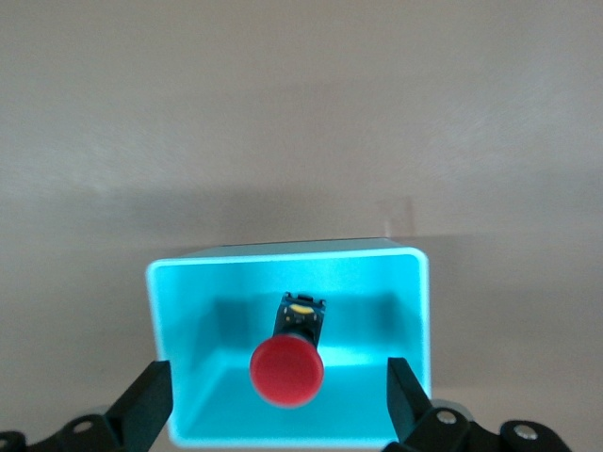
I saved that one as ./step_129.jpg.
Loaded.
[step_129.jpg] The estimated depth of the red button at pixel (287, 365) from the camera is 7in.
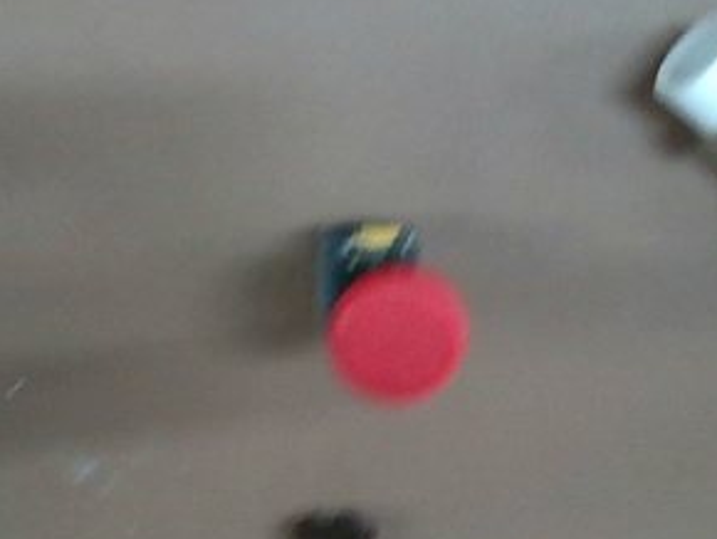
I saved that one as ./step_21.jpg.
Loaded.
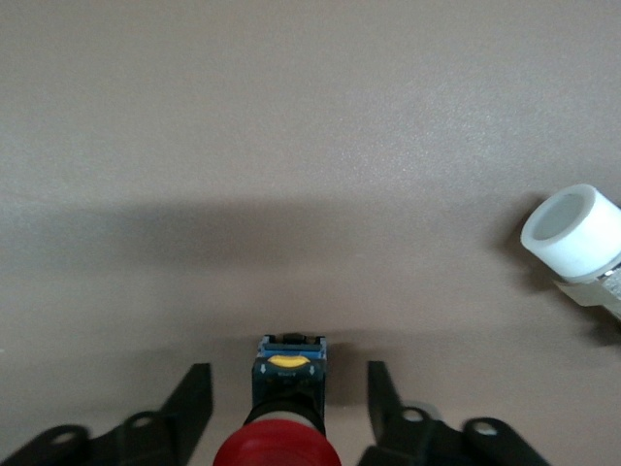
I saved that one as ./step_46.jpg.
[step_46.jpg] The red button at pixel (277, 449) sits 4in from the camera.
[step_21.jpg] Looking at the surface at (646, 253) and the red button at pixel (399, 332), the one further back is the surface at (646, 253).
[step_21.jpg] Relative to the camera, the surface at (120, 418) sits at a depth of 13in.
